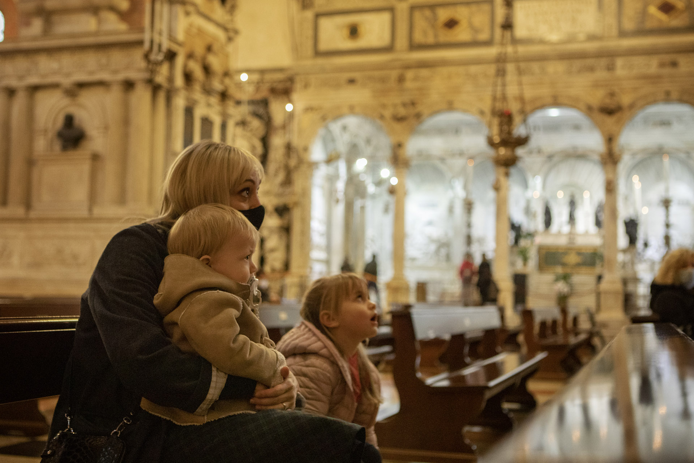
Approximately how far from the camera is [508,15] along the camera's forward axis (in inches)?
370

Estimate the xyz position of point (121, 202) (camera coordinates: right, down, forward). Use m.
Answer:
(-3.39, -0.44, 10.35)

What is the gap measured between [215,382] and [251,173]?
735mm

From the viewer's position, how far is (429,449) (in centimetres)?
452

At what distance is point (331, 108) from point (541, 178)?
30.1 feet

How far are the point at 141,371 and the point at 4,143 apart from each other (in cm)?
1052

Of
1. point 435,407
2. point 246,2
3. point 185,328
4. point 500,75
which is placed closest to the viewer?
point 185,328

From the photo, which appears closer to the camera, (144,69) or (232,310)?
(232,310)

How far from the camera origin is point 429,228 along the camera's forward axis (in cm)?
2608

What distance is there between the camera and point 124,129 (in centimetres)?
1046

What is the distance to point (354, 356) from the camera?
10.5ft

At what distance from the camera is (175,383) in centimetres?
176

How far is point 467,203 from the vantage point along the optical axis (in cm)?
2366

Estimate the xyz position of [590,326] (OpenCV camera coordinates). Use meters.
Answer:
(6.02, 2.35, 17.03)

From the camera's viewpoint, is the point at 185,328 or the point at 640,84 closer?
the point at 185,328

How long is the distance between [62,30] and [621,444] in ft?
38.9

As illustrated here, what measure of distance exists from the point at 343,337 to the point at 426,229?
2335 centimetres

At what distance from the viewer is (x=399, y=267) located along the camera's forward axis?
19984 millimetres

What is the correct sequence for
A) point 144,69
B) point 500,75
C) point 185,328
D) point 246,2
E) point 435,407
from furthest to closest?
1. point 246,2
2. point 500,75
3. point 144,69
4. point 435,407
5. point 185,328

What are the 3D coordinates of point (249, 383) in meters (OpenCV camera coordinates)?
(-0.27, 0.42, 1.88)

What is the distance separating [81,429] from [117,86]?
9462 millimetres

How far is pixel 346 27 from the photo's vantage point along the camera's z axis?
67.2ft
